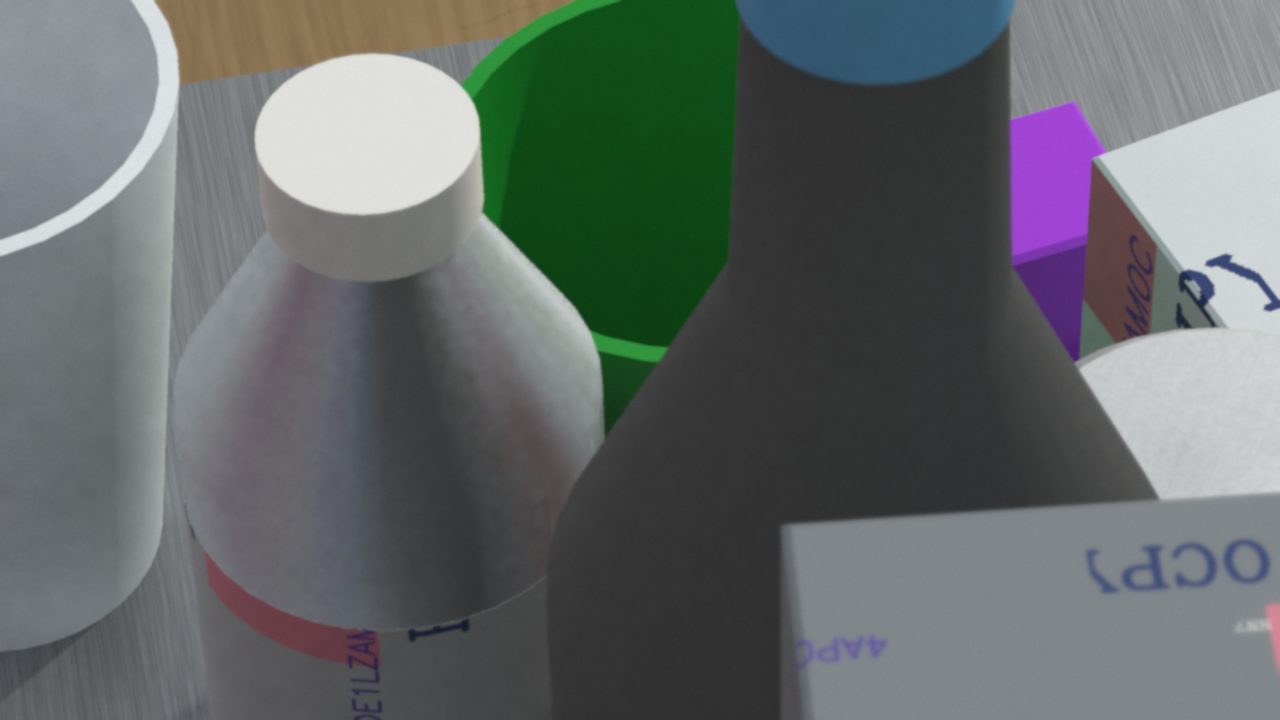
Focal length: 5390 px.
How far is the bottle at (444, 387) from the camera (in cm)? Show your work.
Actual size ~ 6.0 cm
Opposite edges: (174, 387), (602, 387)
Size in pixels = 602 - 174 = 428 px
Depth = focal length * actual size / size in pixels = 5390 * 6.0 / 428 = 75.6 cm
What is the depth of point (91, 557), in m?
0.866
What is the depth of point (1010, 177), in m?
0.588
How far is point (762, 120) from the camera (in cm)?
57.3
